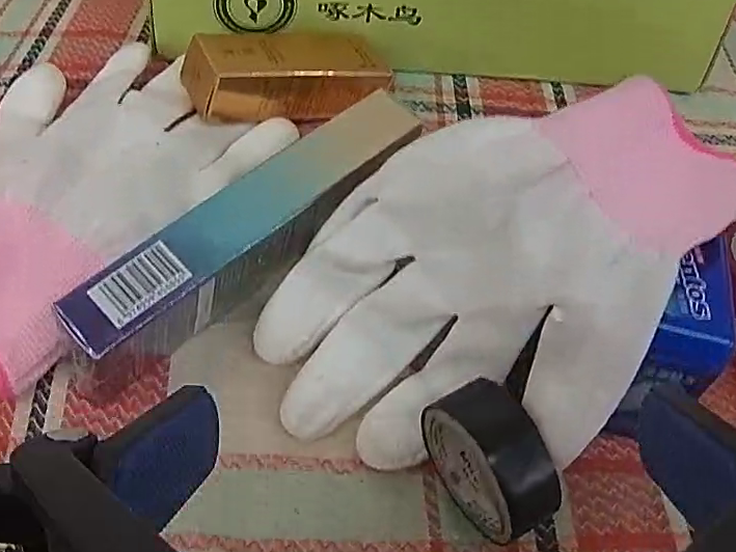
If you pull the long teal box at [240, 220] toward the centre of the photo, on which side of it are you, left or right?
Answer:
Right.
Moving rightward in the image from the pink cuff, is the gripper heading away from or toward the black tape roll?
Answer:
Away from.
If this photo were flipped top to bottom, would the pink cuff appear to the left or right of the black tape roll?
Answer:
Right.
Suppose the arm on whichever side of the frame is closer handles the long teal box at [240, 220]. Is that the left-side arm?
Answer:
Yes.
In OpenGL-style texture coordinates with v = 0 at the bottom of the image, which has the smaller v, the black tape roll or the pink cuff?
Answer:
The black tape roll.
